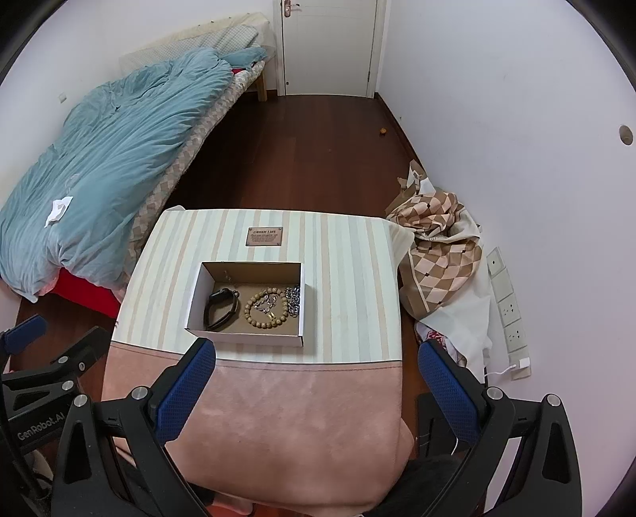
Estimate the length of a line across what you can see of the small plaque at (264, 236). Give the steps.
Physical size ≈ 7.5 cm
Endpoints: (247, 236), (282, 236)
Apparent size = 282 − 247 = 35 px
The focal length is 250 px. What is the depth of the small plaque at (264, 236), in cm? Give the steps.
Depth = focal length × physical size ÷ apparent size = 250 × 7.5 ÷ 35 = 53.6 cm
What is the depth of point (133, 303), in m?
0.414
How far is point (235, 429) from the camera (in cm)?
31.5
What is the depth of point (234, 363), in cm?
37.1
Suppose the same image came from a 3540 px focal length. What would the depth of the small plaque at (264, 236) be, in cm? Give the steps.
Depth = focal length × physical size ÷ apparent size = 3540 × 7.5 ÷ 35 = 758.6 cm
